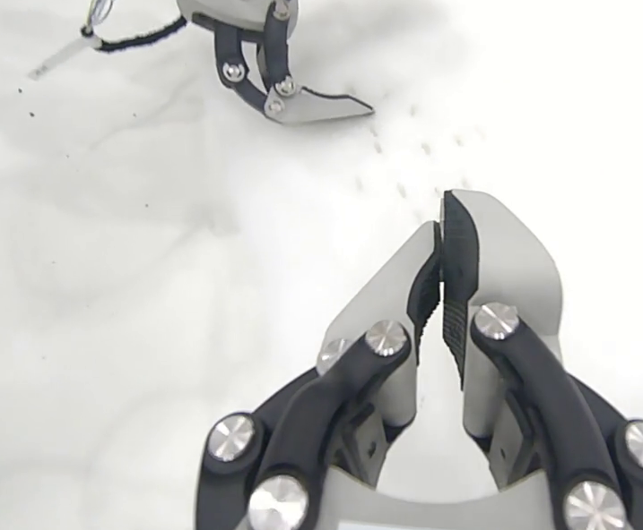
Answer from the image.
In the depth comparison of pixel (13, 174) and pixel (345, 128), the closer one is pixel (345, 128).
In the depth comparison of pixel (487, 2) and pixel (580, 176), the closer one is pixel (580, 176).
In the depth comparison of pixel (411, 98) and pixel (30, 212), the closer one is pixel (411, 98).
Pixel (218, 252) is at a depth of 9.0 inches.
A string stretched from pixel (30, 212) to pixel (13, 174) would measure 1.4 inches.
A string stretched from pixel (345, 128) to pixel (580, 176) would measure 5.1 inches.
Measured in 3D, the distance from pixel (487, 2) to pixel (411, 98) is 3.7 inches.
